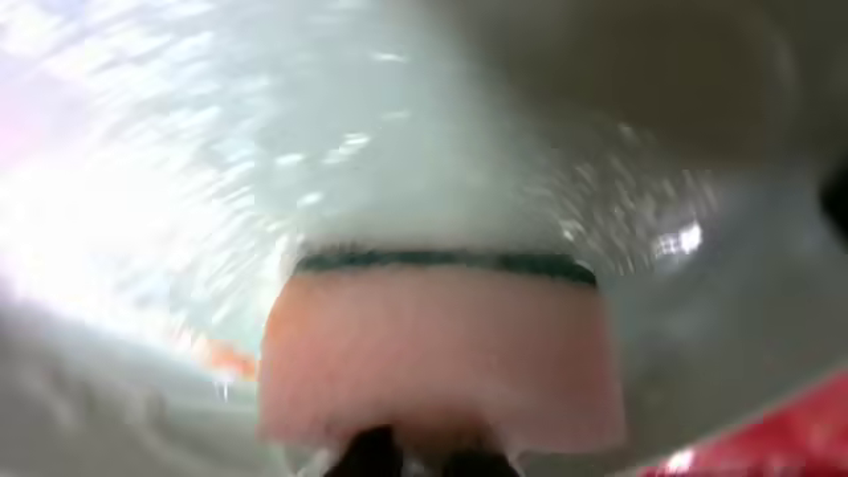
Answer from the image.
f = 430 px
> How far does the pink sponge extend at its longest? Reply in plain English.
It's about 0.070 m long.
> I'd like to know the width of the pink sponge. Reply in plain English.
0.030 m, roughly.
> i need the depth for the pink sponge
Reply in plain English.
The depth is 0.078 m.
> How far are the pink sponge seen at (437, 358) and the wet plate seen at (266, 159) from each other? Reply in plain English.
~0.045 m
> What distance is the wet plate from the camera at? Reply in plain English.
It's roughly 0.066 m from the lens.
